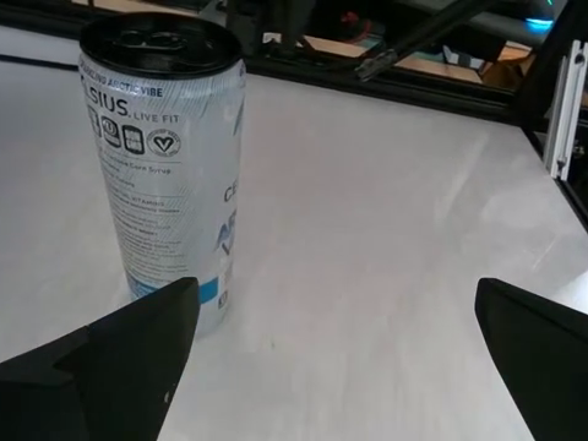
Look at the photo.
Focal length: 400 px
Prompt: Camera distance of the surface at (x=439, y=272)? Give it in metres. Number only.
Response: 0.301

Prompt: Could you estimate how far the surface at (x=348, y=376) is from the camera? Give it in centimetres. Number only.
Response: 22.9

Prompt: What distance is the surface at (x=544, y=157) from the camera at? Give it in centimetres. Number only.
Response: 45.0

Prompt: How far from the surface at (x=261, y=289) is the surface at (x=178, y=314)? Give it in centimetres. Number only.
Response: 17.3

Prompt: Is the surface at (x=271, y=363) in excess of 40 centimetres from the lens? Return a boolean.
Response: False

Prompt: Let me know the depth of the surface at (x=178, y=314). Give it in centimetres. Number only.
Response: 9.3

